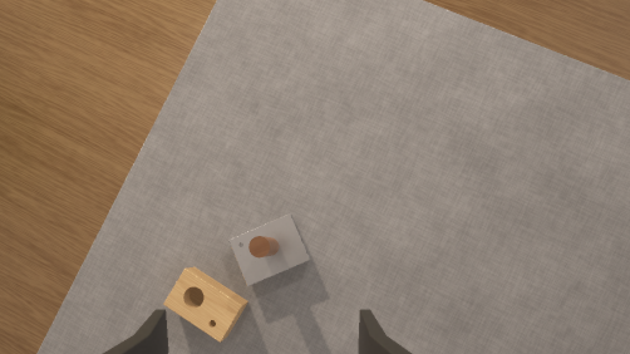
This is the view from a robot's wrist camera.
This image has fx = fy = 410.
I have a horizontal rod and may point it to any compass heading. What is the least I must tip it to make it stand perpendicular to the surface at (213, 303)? Roughly 90 degrees.
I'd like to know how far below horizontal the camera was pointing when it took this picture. Roughly 80 degrees.
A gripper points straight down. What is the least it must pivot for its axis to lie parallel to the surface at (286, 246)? Roughly 90 degrees.
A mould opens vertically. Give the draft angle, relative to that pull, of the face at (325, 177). Roughly 90 degrees.
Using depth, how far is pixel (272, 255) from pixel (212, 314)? Roughly 8 cm.
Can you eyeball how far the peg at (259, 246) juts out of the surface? Roughly 6 cm.
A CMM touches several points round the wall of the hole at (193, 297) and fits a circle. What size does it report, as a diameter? Roughly 2 cm.
